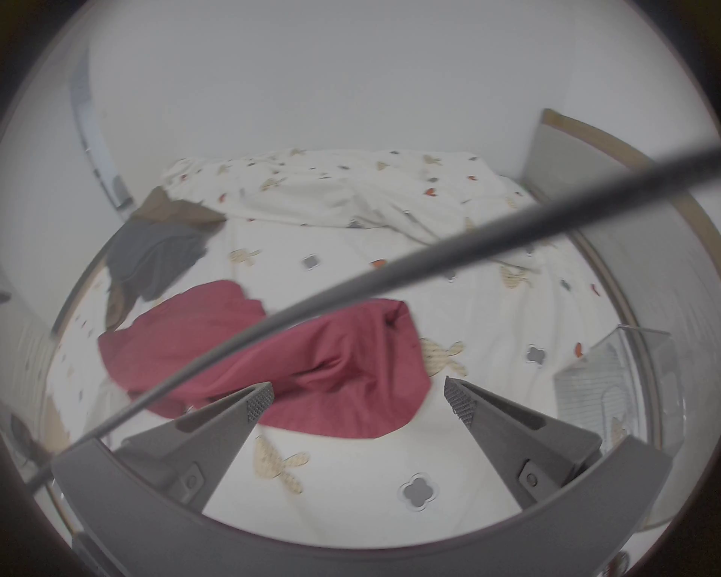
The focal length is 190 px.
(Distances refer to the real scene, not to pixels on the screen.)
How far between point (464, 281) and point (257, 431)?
1.405 feet

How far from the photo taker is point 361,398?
0.223 meters

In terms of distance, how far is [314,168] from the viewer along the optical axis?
67.1 cm

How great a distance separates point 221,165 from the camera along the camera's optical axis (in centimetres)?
69.4

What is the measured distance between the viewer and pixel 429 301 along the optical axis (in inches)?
13.09

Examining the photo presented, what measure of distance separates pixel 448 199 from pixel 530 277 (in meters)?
0.275

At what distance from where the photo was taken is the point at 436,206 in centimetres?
41.5

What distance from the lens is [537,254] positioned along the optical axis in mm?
341

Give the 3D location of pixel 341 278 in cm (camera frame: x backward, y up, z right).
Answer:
(-37.1, 1.9, -3.5)

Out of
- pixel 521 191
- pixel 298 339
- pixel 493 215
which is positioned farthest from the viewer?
pixel 521 191

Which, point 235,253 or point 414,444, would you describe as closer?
point 414,444

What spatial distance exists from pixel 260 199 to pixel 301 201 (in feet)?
0.528

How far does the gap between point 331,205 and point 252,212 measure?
28.3cm

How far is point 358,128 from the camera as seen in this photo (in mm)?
712

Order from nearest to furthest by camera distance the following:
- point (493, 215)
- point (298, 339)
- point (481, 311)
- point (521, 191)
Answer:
point (298, 339)
point (481, 311)
point (493, 215)
point (521, 191)

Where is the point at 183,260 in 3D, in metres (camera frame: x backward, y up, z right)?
(-0.398, 0.073, -0.463)

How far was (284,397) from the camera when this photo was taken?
22.7 cm

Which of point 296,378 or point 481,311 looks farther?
point 481,311

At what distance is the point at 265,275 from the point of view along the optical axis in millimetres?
386

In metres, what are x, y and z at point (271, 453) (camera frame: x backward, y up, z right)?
(-0.189, -0.210, -0.113)

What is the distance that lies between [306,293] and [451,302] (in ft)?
0.869

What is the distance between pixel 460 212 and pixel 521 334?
0.280m

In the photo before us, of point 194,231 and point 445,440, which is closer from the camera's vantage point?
point 445,440
